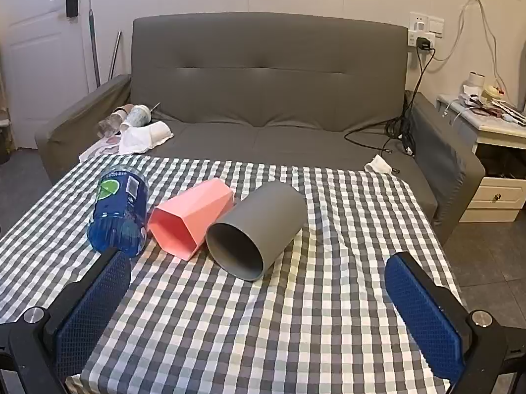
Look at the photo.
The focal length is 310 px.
**Question:** Check the length of the grey cup. Report lengths in cm. Number only.
**Answer:** 11.5

**Question:** Would you mind estimating how wide the grey cup is? Report lengths in cm. Number only.
**Answer:** 6.6

**Question:** Which object, the checked cloth located at (x=302, y=361) or the blue plastic bottle, has more distance to the camera?
**Answer:** blue plastic bottle

